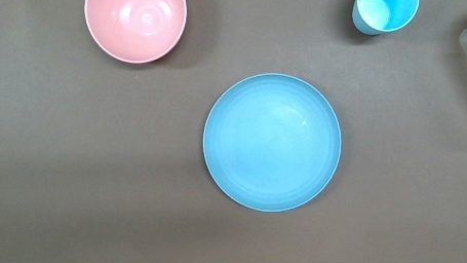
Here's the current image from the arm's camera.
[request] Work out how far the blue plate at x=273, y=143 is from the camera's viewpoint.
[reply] About 59.4 cm.
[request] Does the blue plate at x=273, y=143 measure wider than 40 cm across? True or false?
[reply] False
